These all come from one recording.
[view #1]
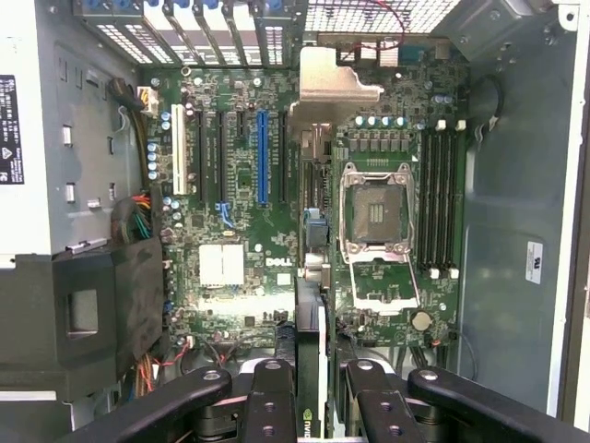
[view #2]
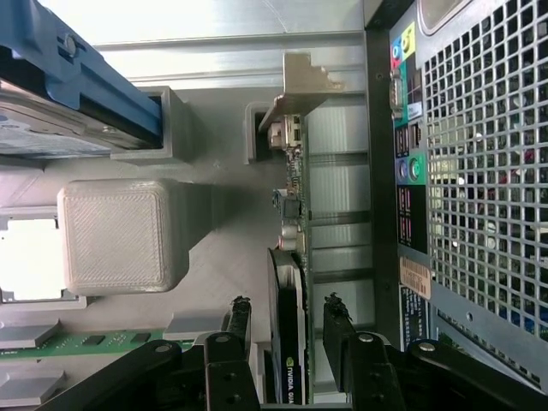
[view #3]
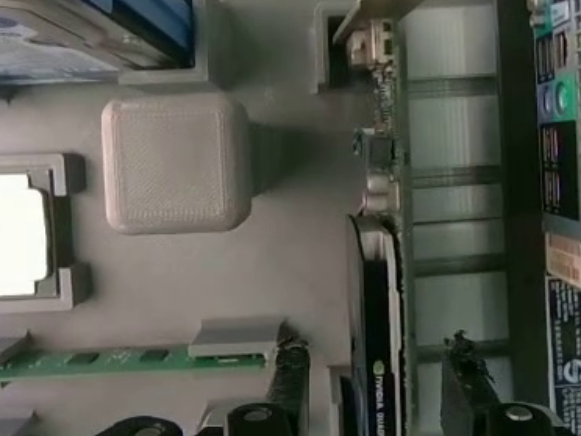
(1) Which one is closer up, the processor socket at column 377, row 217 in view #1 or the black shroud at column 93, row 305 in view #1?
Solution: The black shroud
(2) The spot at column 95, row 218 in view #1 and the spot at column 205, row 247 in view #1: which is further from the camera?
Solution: The spot at column 205, row 247 in view #1
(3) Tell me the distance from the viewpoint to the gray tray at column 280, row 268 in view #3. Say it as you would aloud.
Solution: Twenty-seven centimetres
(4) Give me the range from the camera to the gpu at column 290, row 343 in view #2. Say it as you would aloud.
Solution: Fifteen centimetres
